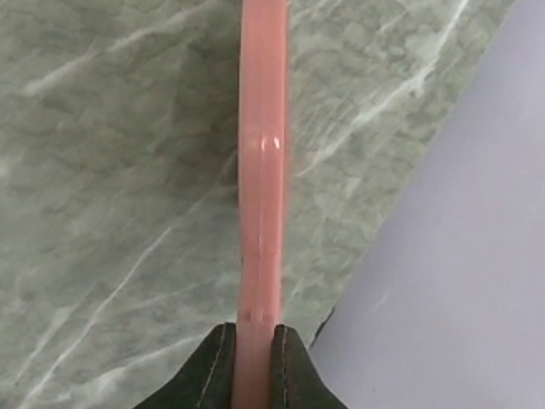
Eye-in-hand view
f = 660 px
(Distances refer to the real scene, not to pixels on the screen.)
[INFO] measured distance point <436, 34> to point <331, 82>: 60 mm.
[INFO] point <436, 34> compared to point <52, 210>, nearer: Point <52, 210>.
[INFO] distance from point <326, 226> to point <176, 349>: 91 mm.
[INFO] distance camera to point <331, 82>: 275 mm.
[INFO] which nearer point <176, 349> or point <24, 19>: Point <24, 19>.
[INFO] point <326, 226> distance from viewpoint: 313 mm.
[INFO] point <507, 188> / point <24, 19> distance: 246 mm.
